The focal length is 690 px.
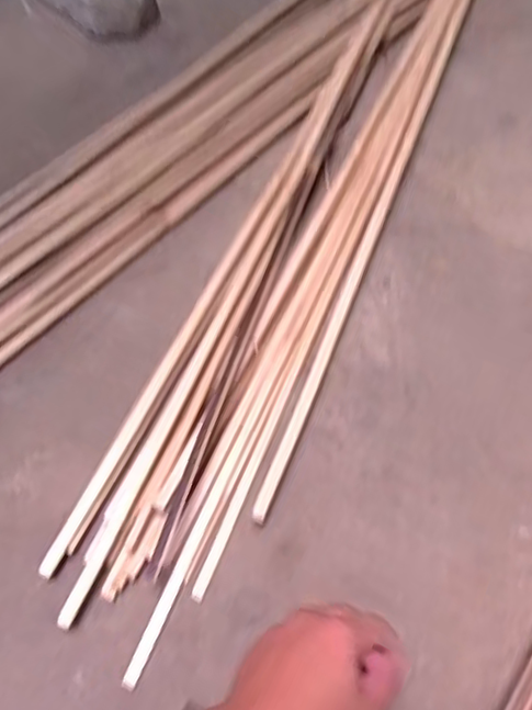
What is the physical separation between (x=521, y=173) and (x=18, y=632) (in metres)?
0.77

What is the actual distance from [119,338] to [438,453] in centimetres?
34.6

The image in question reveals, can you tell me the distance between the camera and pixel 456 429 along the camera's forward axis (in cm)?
70.6

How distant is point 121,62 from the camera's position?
3.036 ft

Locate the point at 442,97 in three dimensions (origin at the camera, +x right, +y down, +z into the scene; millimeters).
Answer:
(240, -351, 934)

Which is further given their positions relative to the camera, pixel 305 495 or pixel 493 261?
pixel 493 261

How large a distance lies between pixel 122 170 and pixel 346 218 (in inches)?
10.15

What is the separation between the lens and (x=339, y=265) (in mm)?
757

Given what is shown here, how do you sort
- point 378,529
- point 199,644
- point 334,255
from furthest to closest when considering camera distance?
point 334,255 → point 378,529 → point 199,644

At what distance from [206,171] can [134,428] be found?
0.33 meters

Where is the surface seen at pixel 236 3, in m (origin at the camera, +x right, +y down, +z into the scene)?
(-0.047, -0.554, 1.068)

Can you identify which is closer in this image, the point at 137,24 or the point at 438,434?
the point at 438,434

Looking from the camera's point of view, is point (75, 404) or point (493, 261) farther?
point (493, 261)

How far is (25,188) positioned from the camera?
0.75m

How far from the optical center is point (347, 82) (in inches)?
32.61

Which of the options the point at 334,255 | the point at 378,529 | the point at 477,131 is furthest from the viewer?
the point at 477,131

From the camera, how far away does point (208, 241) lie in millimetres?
791

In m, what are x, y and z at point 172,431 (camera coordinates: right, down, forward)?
(-0.088, 0.072, 0.657)

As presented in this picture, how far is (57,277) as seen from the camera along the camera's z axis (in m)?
0.73

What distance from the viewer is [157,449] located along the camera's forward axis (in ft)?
2.13

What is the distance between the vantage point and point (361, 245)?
762mm

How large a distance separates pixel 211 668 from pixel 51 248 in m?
0.44

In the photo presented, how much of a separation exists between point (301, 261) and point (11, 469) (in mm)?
360
